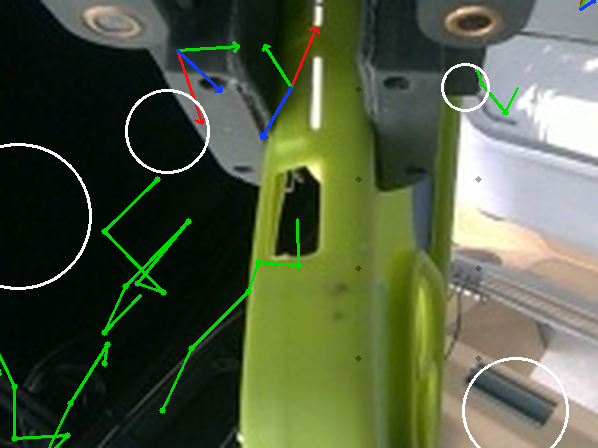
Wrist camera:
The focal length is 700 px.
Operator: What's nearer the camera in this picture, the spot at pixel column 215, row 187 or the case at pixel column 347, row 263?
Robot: the case at pixel column 347, row 263
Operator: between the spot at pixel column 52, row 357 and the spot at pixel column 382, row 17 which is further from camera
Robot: the spot at pixel column 52, row 357
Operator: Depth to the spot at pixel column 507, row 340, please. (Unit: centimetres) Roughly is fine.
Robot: around 197 cm
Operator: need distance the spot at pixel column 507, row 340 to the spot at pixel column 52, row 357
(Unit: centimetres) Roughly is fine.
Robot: around 119 cm
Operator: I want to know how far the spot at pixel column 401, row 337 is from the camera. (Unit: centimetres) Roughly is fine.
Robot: around 11 cm
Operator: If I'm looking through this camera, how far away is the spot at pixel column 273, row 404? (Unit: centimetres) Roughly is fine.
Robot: around 9 cm
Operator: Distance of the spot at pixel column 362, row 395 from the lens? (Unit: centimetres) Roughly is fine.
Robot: around 9 cm
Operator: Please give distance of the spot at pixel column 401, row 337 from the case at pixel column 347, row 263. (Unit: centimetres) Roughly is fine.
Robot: around 3 cm
